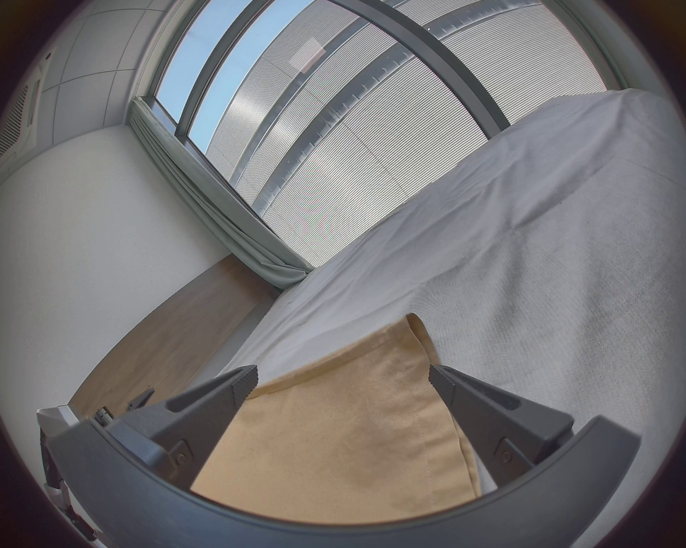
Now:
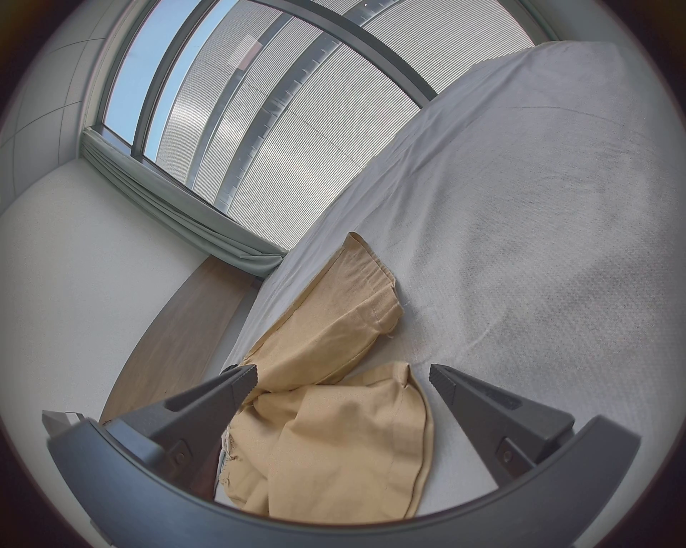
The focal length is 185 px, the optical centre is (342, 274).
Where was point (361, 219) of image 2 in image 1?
[422, 279]
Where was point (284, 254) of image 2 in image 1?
[309, 270]
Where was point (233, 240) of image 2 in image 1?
[258, 244]
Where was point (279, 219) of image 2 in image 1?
[311, 232]
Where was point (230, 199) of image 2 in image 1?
[264, 200]
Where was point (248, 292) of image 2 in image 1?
[262, 301]
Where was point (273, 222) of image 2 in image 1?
[305, 234]
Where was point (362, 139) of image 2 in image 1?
[419, 162]
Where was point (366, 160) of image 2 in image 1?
[419, 187]
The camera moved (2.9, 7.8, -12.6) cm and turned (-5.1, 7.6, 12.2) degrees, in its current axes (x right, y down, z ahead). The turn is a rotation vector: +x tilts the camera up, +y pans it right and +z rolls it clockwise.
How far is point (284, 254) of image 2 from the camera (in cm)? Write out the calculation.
In image 1: (309, 270)
Lens distortion: small
Corrected for the turn = (309, 270) rotated by (5.1, -7.6, -12.2) degrees = (281, 263)
Disparity in y = 263 - 254 = 9 px, too small to triangulate
Depth by eye: about 129.9 cm
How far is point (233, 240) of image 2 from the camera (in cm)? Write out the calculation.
In image 1: (258, 244)
Lens distortion: too large to triangulate
Depth by eye: about 115.6 cm
